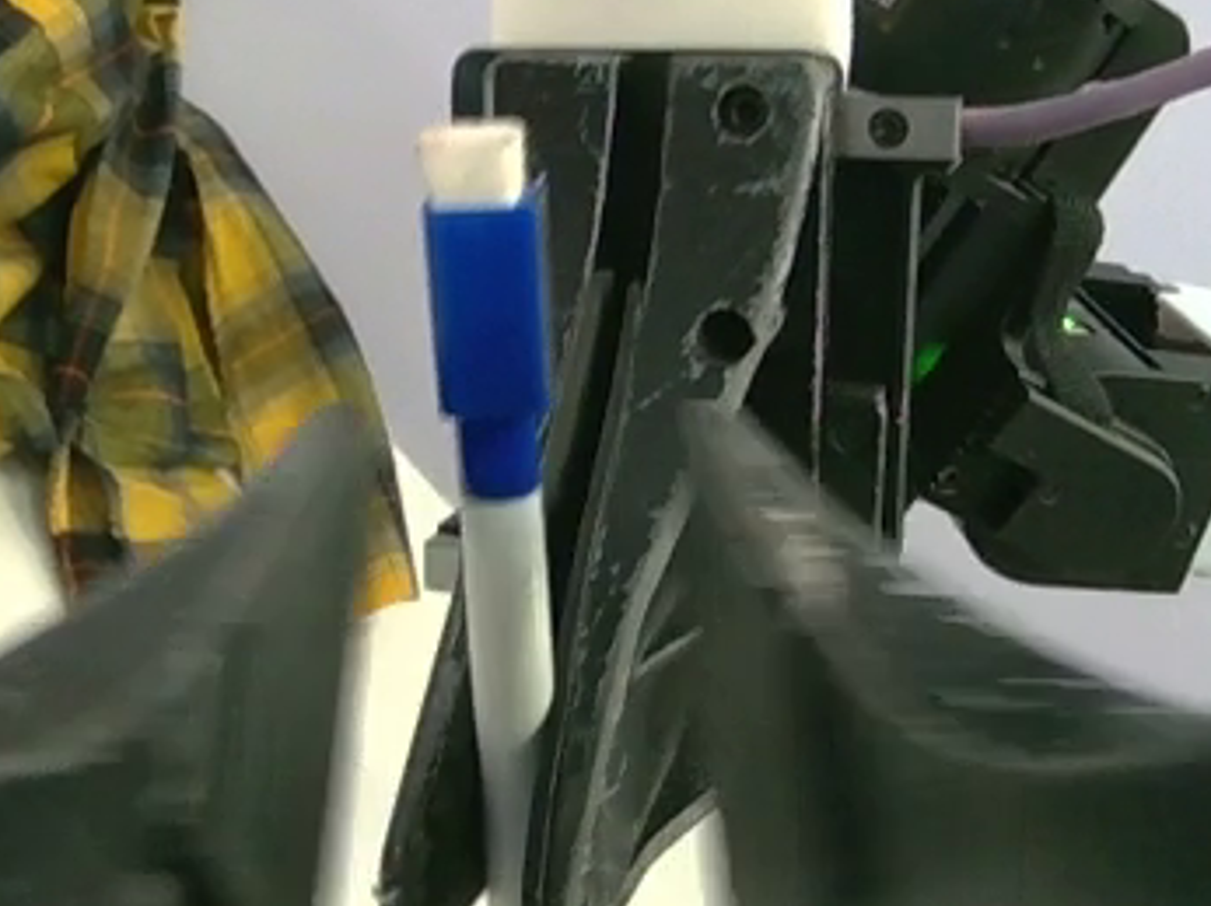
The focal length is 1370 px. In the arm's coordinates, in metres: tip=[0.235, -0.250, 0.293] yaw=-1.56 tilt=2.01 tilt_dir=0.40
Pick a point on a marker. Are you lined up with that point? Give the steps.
Marker: pixel (488, 222)
Where the gripper would land if lowered straight down: (454, 507)
Gap right in the picture ≈ -0.018 m (measured in the arm's xy plane; from this camera angle, the point appears right of the landing spot)
Gap up in the picture ≈ -0.007 m (measured in the arm's xy plane; from this camera angle, the point appears above the landing spot)
Picture right, in the arm's axes = (cos(yaw), sin(yaw)) = (cos(-1.56), sin(-1.56)) = (0.011, -1.000)
Picture up, in the arm's axes = (-sin(yaw), cos(yaw)) = (1.000, 0.011)
Move = gap right × picture right + gap up × picture up = -0.018 × (0.011, -1.000) + (-0.007) × (1.000, 0.011) = (-0.007, 0.018) m
Goal = tip + move = (0.235, -0.250) + (-0.007, 0.018) = (0.228, -0.232) m
Distance to move = √((-0.007)² + 0.018²) = 0.019 m
Lined up (within 0.02 m)? 0.019 < 0.02, so yes
